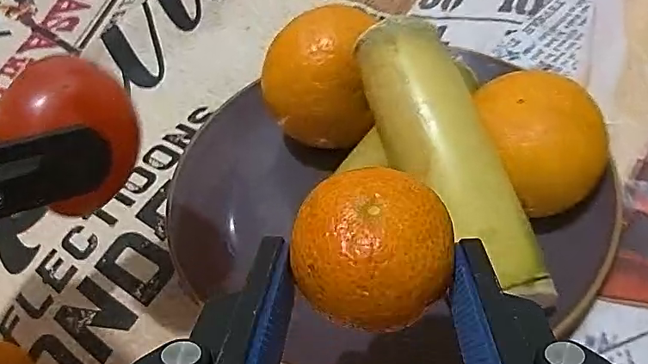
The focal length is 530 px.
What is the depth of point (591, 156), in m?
0.192
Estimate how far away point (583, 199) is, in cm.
20.0
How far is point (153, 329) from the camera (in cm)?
19.5
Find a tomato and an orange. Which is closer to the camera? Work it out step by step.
Tomato: pixel (64, 120), depth ≈ 12.7 cm
Orange: pixel (370, 247), depth ≈ 10.5 cm
Depths: 10.5 < 12.7
Closer: orange
